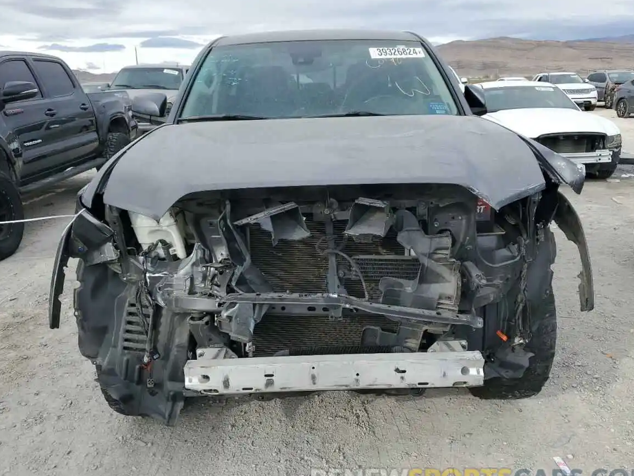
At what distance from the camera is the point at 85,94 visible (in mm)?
7834

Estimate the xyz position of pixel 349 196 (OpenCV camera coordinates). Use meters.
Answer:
(0.14, -0.18, 2.33)

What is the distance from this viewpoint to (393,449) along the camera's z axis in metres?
2.61

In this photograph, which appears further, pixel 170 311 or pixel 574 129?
pixel 574 129

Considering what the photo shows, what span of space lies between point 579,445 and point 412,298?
1.18m

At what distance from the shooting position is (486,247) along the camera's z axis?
238 centimetres

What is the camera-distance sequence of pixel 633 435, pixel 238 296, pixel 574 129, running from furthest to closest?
pixel 574 129 > pixel 633 435 > pixel 238 296

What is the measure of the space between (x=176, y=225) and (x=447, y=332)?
1.30 meters

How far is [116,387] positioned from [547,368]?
2.07m

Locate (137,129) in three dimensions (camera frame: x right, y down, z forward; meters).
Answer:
(-3.20, -1.94, 9.56)

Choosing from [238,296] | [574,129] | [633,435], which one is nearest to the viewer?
[238,296]

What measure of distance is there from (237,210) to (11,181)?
4.51 m

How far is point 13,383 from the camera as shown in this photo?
3274 millimetres

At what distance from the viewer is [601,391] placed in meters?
3.02

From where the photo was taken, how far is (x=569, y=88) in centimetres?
1858

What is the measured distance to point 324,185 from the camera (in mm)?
2148

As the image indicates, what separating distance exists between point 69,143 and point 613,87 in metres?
21.1

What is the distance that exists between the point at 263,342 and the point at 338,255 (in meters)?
0.54

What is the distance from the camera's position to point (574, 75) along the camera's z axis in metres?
19.4

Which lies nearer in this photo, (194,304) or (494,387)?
(194,304)

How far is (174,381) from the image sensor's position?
247 cm

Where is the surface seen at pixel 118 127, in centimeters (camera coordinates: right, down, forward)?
(-320, -178, 866)
